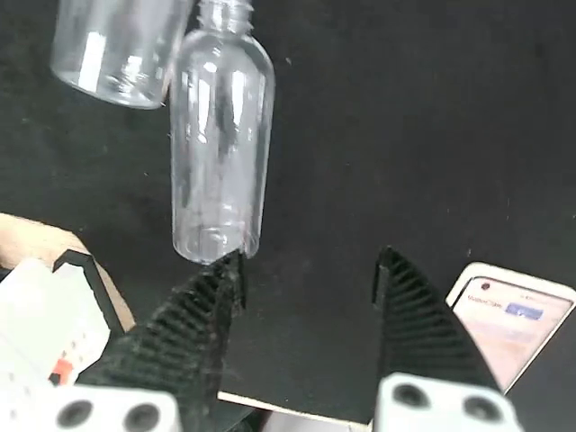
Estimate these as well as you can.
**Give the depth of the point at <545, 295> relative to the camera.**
In this image, the depth of the point at <545, 295> is roughly 9.3 in.

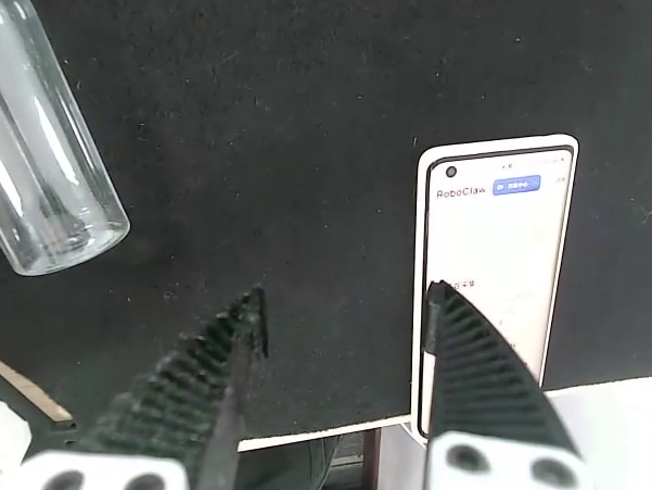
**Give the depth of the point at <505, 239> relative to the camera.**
In this image, the depth of the point at <505, 239> is roughly 9.2 in.

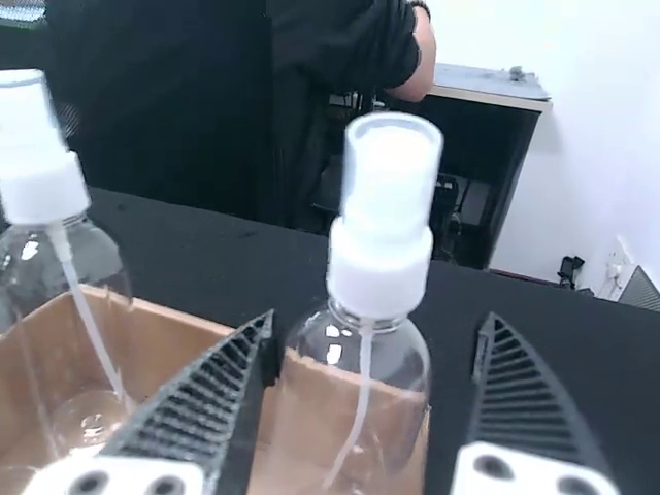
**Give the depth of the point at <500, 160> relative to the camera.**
In this image, the depth of the point at <500, 160> is roughly 58.1 in.

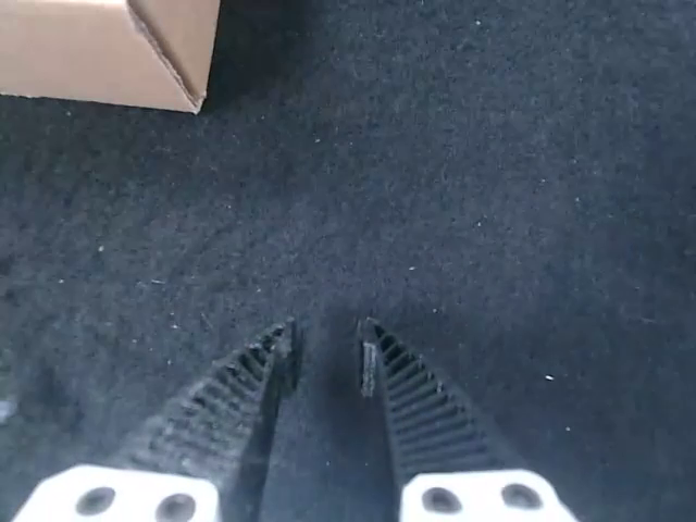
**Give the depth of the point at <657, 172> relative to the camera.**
In this image, the depth of the point at <657, 172> is roughly 5.5 in.

